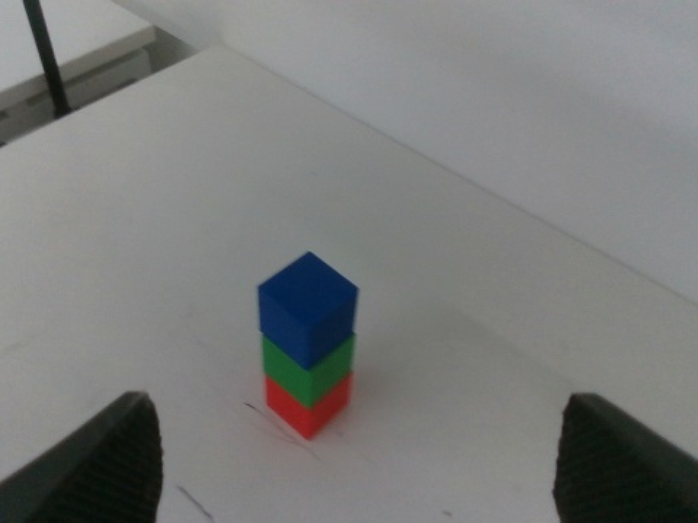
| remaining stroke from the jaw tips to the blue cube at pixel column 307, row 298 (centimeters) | 30 |
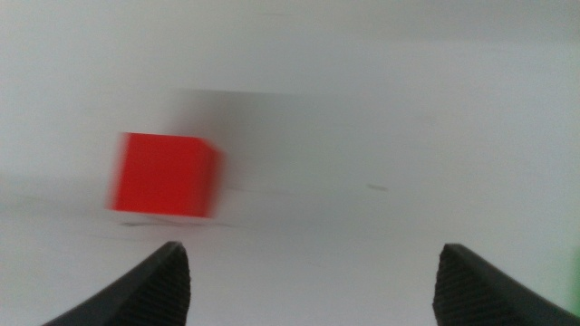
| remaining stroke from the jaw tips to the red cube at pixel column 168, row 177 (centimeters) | 12 |
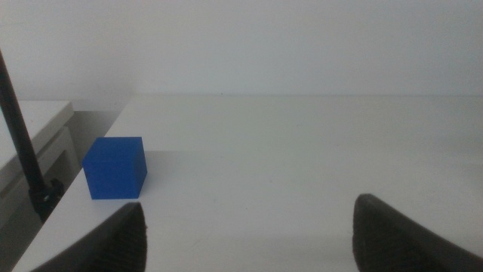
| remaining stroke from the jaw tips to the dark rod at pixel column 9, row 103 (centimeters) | 31 |
